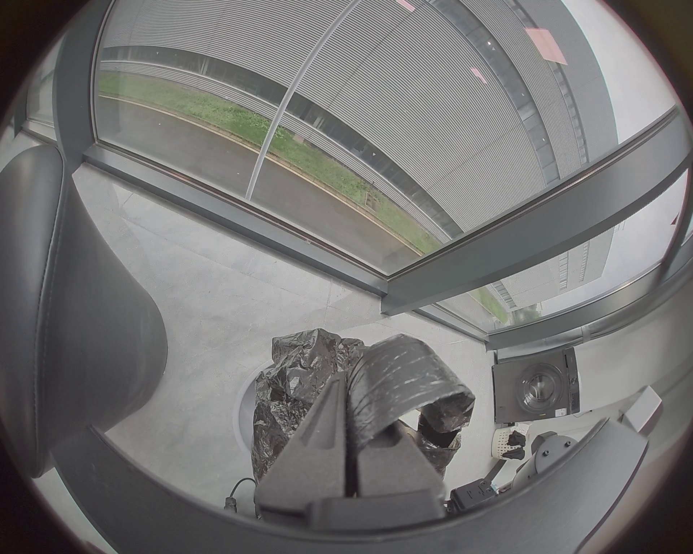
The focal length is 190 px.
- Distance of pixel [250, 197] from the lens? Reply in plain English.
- Roughly 53.4 cm.
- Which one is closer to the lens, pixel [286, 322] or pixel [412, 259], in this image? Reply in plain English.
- It's pixel [286, 322].
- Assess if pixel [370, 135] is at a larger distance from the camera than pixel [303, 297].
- No.
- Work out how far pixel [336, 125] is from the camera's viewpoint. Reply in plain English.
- Depth: 35.1 cm.
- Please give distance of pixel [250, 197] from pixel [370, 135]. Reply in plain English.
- Close to 40.9 cm.
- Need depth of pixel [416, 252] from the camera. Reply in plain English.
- Close to 69.9 cm.
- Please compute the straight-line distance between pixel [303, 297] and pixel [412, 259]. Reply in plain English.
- Around 45.2 cm, point to point.
